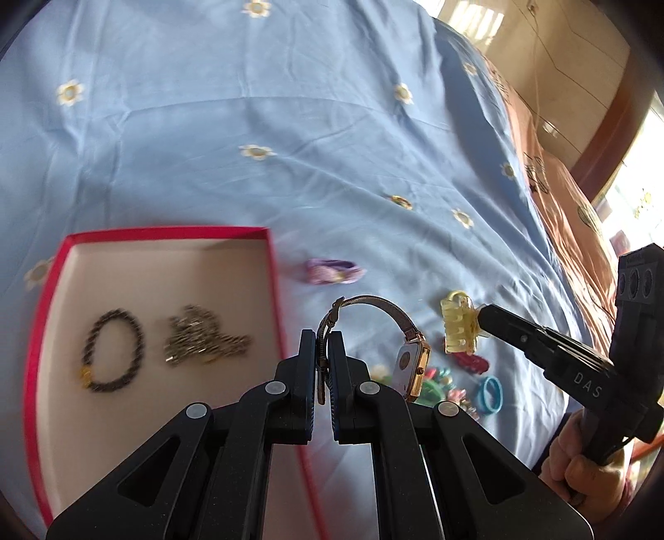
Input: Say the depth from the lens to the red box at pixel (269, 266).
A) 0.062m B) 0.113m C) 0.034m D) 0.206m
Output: D) 0.206m
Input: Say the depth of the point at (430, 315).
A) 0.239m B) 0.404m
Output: A) 0.239m
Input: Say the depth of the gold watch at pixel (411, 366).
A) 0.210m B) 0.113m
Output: B) 0.113m
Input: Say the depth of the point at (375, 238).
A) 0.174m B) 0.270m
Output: B) 0.270m
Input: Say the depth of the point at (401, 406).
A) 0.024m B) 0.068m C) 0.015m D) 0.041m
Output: B) 0.068m
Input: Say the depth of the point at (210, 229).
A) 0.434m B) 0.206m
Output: B) 0.206m
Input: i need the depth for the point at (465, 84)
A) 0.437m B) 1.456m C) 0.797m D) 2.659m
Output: A) 0.437m
